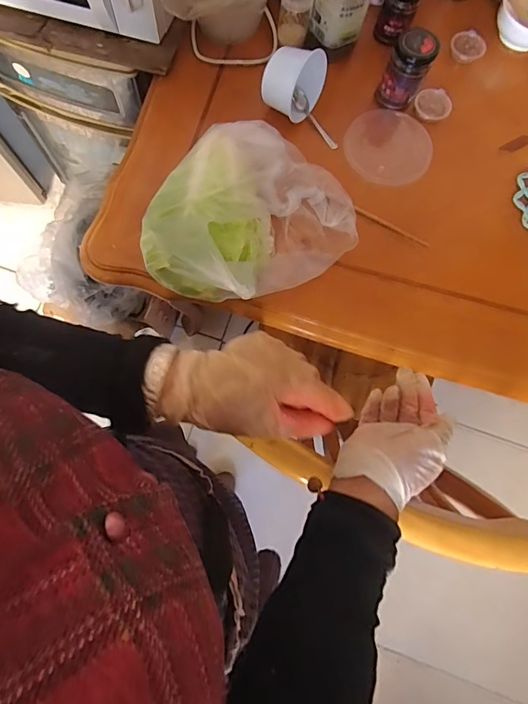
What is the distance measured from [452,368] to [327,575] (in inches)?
15.04

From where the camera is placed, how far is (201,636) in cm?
24.1

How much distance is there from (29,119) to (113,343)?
0.90 metres

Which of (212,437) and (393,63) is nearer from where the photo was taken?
(393,63)

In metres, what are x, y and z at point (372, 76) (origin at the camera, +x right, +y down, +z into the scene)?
(0.208, -0.531, 0.763)

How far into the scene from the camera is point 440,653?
4.230 feet

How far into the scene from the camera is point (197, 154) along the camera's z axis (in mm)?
582

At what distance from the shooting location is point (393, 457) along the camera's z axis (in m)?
0.42

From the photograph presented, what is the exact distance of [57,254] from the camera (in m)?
0.89

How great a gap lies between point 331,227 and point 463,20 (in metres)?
0.53

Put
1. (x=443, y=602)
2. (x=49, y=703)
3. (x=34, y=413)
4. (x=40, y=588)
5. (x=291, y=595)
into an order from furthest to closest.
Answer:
(x=443, y=602) → (x=291, y=595) → (x=34, y=413) → (x=40, y=588) → (x=49, y=703)

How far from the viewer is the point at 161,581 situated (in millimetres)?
243

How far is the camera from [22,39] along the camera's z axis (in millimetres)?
649

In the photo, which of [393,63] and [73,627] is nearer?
[73,627]

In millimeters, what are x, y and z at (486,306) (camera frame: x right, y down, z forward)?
(328, -78, 674)

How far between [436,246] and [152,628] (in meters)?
0.63

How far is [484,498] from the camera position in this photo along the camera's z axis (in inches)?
26.93

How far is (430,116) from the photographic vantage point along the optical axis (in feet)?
2.27

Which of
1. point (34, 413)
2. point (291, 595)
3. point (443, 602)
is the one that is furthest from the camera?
point (443, 602)

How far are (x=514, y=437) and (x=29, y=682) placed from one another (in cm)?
141.2

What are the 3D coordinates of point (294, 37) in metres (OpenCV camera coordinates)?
(0.057, -0.568, 0.695)

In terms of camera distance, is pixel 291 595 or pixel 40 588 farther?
pixel 291 595

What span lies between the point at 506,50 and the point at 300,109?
42.3 centimetres
